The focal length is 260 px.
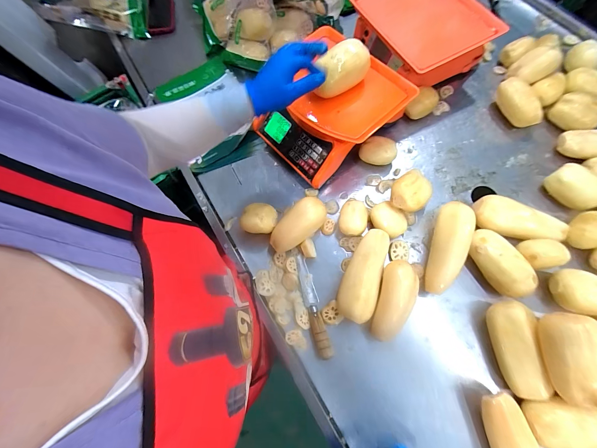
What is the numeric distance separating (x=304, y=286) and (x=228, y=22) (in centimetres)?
74.7

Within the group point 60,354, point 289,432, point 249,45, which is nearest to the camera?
point 60,354

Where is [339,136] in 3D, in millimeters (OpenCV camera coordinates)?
(82, -174, 524)

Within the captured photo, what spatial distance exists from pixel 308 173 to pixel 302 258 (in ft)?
0.64

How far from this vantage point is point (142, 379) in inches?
7.44

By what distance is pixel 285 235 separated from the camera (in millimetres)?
543

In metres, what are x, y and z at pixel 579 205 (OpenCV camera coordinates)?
(0.588, -0.039, 0.550)

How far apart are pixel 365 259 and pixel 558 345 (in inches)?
12.63

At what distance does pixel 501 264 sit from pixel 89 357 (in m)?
0.60

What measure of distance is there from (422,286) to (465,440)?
0.848ft

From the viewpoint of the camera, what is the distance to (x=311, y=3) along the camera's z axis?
705mm

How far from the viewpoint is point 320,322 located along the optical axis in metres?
0.51

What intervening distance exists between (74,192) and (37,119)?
0.215 feet

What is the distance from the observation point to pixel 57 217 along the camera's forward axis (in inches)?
7.20

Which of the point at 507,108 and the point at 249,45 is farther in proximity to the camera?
the point at 249,45

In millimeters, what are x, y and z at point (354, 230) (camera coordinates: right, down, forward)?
(117, 13, 548)

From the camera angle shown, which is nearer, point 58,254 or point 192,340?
point 58,254

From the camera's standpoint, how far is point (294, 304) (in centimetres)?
53.2

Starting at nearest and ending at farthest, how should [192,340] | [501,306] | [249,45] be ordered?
1. [192,340]
2. [501,306]
3. [249,45]

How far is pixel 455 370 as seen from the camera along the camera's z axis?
0.49 m

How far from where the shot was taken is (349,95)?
0.56m

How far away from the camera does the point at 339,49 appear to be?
20.58 inches
